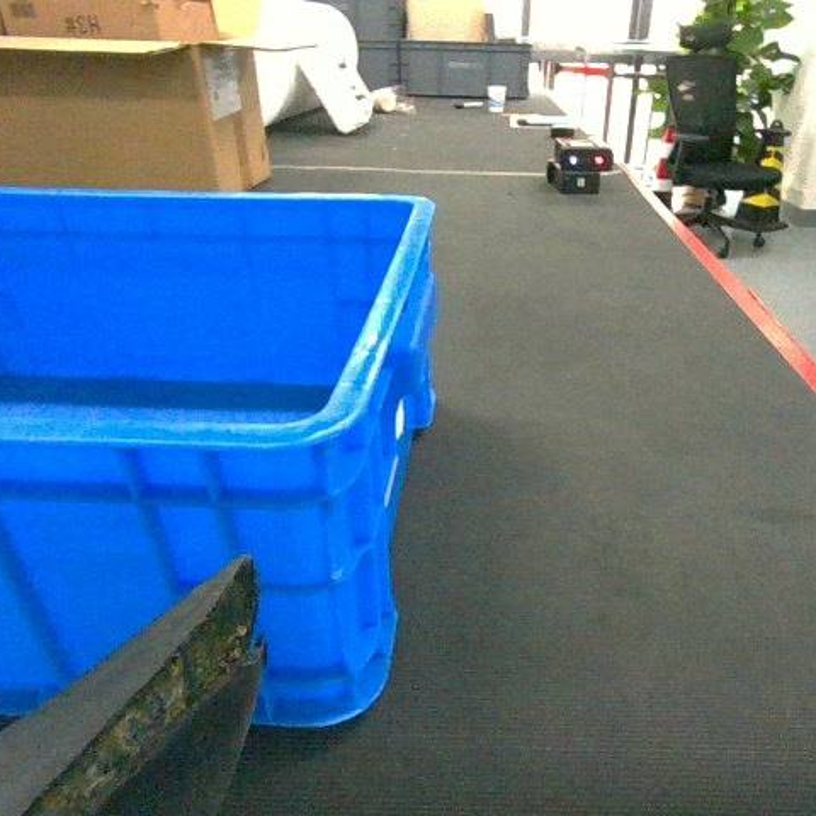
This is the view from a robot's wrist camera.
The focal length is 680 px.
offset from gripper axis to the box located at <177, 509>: left: 12.0 cm, then down: 8.2 cm
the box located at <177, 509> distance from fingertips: 18.9 cm
